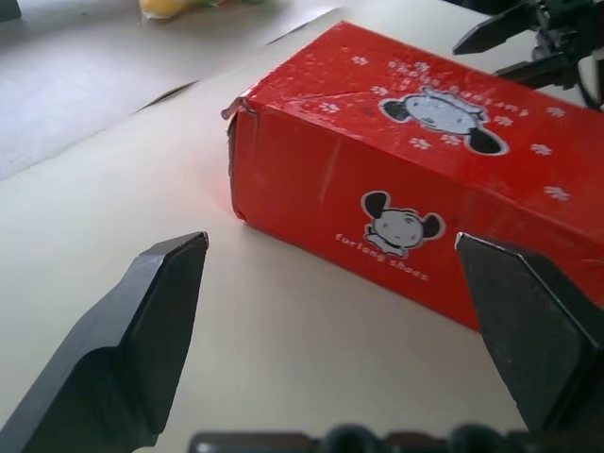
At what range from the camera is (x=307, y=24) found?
474 mm

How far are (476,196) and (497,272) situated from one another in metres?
0.09

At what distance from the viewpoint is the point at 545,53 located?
11.05 inches

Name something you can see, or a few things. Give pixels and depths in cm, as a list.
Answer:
- shoebox [406,199]: 18.1 cm

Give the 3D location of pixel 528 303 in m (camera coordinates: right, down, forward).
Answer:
(0.045, 0.015, 0.072)

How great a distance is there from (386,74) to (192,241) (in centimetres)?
19.2

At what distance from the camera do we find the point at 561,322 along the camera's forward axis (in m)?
0.06

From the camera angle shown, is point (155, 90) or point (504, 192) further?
point (155, 90)

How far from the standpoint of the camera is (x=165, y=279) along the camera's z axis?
7.3 cm

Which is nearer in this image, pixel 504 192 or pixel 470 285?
pixel 470 285

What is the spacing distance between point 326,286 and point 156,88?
0.761ft

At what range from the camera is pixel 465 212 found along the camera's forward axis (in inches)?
6.81

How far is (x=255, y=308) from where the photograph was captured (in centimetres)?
19.5

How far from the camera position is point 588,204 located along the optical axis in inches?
6.83

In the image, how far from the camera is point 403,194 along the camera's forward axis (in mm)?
181

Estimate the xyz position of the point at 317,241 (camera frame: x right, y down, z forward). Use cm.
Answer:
(1.0, 0.7, 21.6)

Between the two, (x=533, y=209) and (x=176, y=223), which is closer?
(x=533, y=209)

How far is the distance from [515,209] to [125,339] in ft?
0.54
